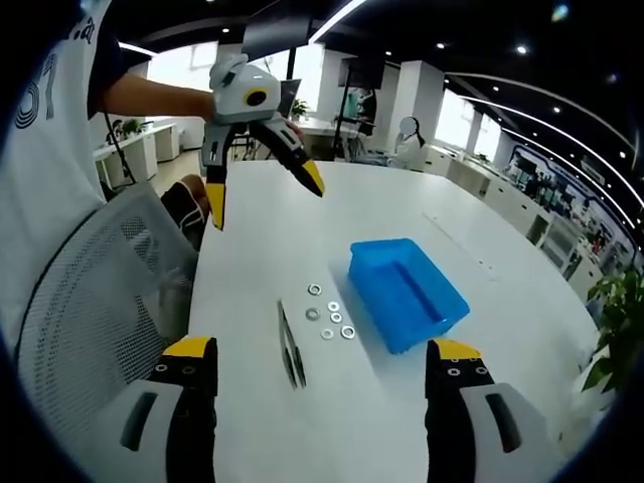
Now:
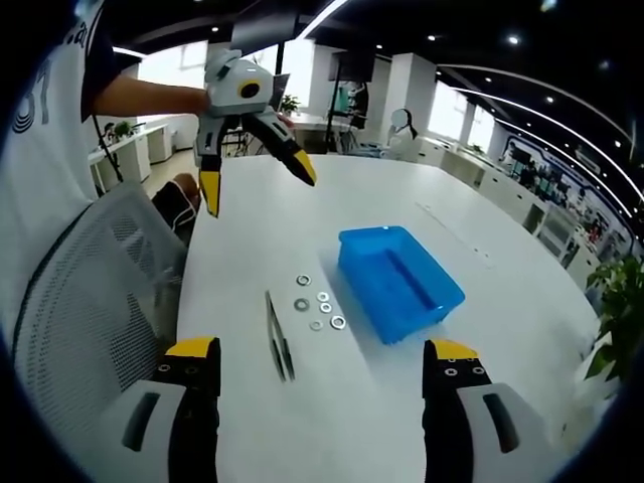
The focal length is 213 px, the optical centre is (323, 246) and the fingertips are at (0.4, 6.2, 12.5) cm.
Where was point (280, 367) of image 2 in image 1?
[291, 375]
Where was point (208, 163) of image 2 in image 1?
[214, 174]
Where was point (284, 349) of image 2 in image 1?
[296, 357]
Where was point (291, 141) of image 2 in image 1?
[299, 150]
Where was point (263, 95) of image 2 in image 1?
[270, 102]
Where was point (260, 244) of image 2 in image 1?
[270, 252]
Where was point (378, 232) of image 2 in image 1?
[388, 244]
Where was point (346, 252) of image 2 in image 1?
[357, 263]
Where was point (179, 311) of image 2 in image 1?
[190, 318]
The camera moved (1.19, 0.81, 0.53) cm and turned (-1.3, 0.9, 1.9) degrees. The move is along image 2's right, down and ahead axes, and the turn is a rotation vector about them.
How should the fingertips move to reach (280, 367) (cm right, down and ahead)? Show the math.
Same point in image 1: (291, 375)
Lens distortion: too large to triangulate
Depth by eye ≈ 19.3 cm
Right of the camera ≈ -4.5 cm
Down from the camera ≈ 12.6 cm
From the fingertips = (right, down, depth) − fingertips = (-4.5, 12.6, 19.3) − (0.4, 6.2, 12.5) = (-4.9, 6.4, 6.8) cm
Would closing now pinch that exact spot? no
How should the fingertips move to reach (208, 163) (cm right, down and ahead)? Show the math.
Same point in image 1: (214, 174)
Lens distortion: too large to triangulate
Depth by eye ≈ 18.9 cm
Right of the camera ≈ -12.1 cm
Down from the camera ≈ -8.7 cm
From the fingertips = (right, down, depth) − fingertips = (-12.1, -8.7, 18.9) − (0.4, 6.2, 12.5) = (-12.5, -14.9, 6.4) cm
Would closing now pinch that exact spot? no
